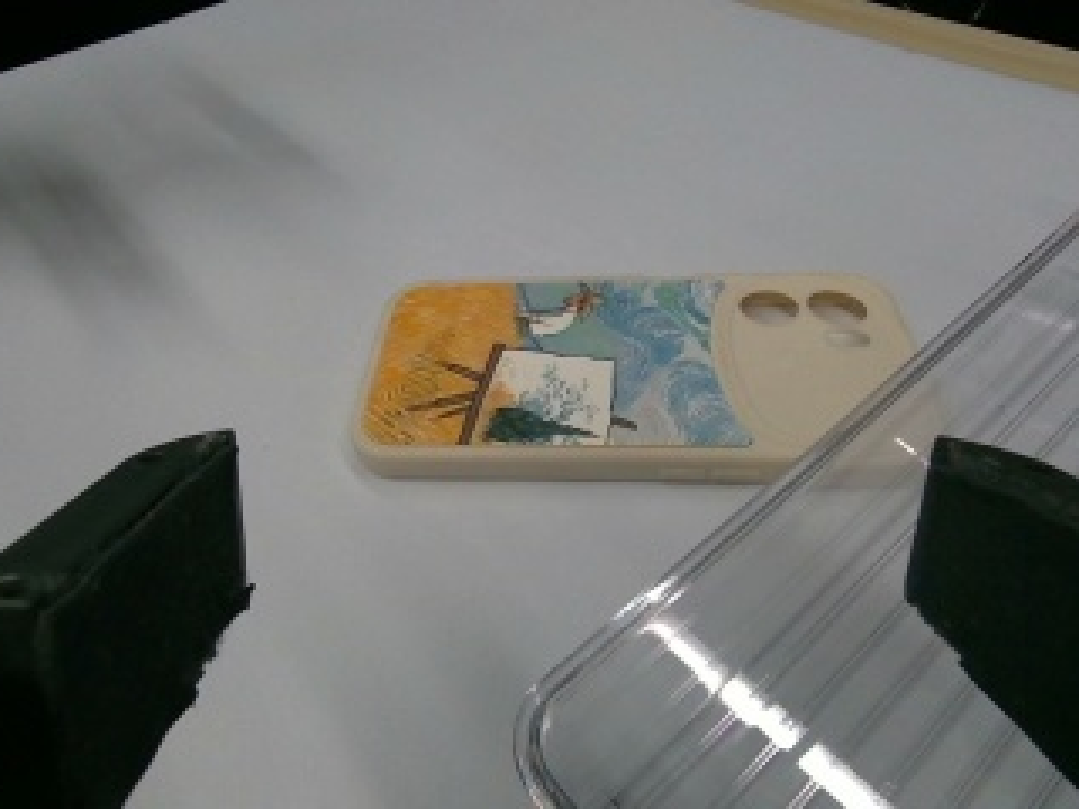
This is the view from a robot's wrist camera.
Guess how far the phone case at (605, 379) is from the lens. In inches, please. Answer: 8.7 in
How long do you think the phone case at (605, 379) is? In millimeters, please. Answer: 153 mm
